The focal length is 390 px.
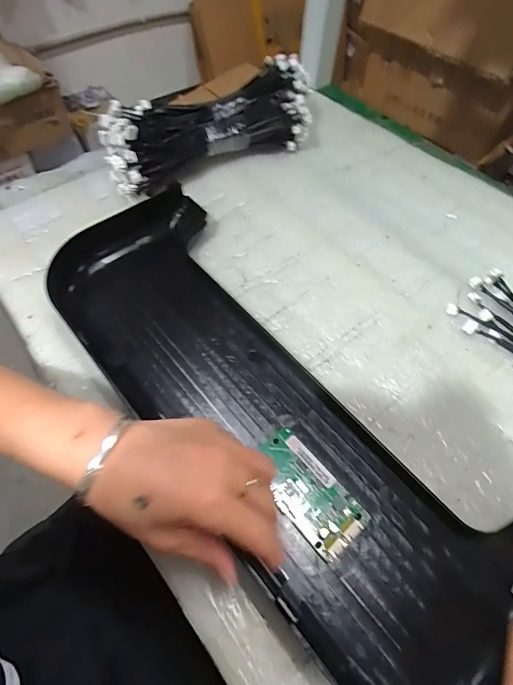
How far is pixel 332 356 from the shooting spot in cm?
38.0

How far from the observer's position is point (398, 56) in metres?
1.519

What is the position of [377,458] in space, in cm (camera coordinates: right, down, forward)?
(10.0, 9.6, 32.7)

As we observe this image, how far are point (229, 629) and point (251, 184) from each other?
46.8 cm

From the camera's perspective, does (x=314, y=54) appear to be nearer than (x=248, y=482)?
No

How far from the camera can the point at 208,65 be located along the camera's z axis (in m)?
1.830

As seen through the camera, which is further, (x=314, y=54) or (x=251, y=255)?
(x=314, y=54)

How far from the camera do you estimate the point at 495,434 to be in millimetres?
344

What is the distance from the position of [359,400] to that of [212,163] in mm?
353

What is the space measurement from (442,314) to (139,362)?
308mm

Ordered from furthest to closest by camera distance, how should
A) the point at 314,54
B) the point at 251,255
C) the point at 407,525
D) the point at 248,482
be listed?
the point at 314,54, the point at 251,255, the point at 407,525, the point at 248,482

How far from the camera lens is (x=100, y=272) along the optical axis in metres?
0.418

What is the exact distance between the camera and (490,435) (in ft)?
1.125

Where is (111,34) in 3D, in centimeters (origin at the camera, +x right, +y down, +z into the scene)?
(-55.8, -118.3, 152.0)

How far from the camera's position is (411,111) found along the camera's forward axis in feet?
4.926

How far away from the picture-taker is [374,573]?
0.282m

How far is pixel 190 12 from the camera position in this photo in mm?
1722

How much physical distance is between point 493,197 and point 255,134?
1.024 feet

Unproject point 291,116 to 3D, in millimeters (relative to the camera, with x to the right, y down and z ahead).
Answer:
(47, -299, 523)

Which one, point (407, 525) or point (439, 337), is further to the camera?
point (439, 337)

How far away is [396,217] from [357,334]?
0.186 meters

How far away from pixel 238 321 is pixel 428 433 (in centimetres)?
20.0

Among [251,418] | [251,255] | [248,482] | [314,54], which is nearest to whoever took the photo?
[248,482]
